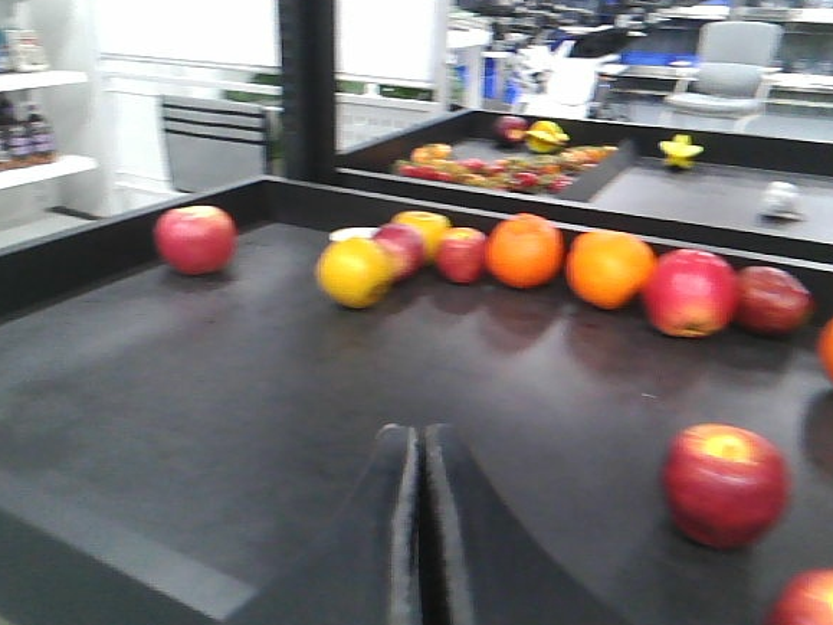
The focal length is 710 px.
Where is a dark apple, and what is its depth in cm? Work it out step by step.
Location: (725, 474)
Opposite edges: (726, 425), (726, 547)
Size in pixels = 547 - 425 = 122 px
Real size: about 8.1 cm
Depth = focal length * real size / size in pixels = 710 * 8.1 / 122 = 47.1 cm
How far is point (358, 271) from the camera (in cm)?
81.5
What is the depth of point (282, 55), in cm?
109.4
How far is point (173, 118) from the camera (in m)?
2.236
